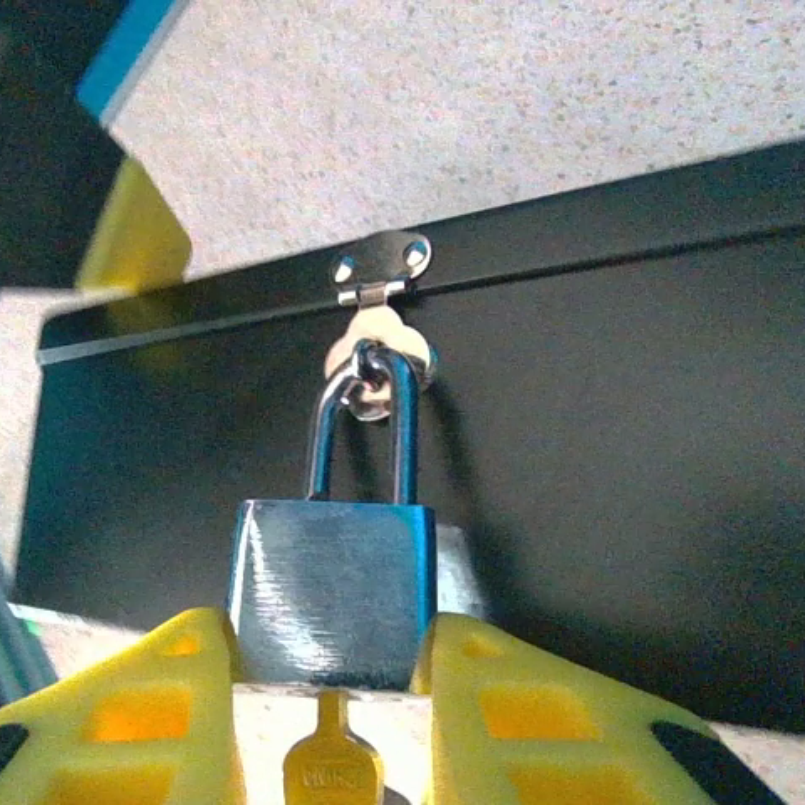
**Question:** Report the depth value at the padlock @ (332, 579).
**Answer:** 8.9 centimetres

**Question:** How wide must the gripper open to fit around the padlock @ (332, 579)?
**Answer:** 2.7 centimetres

